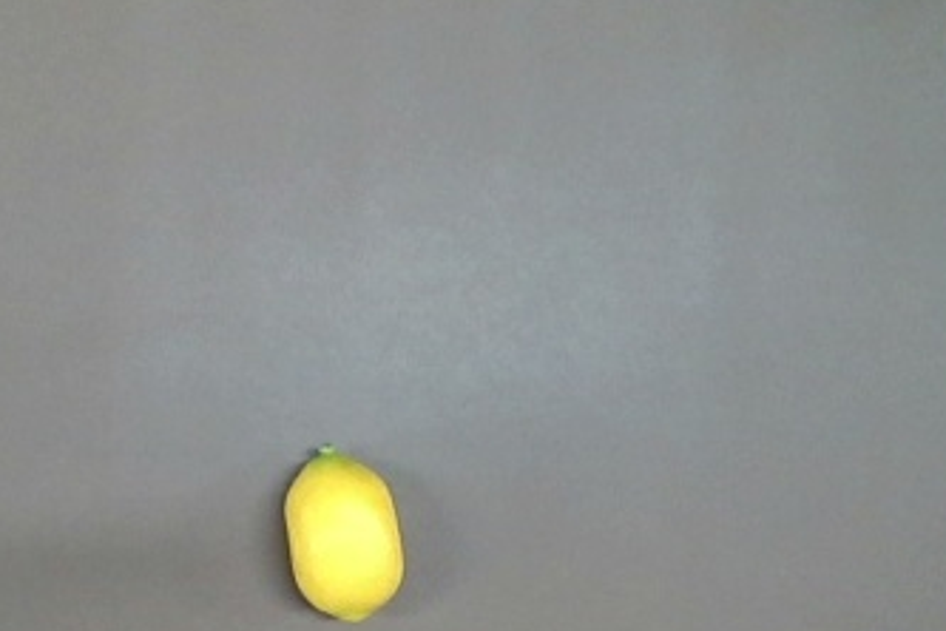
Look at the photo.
What width must the gripper clear to close on the lemon? 0.057 metres
Estimate the camera's range to the lemon. 0.555 metres
Let me know the length of the lemon. 0.092 metres
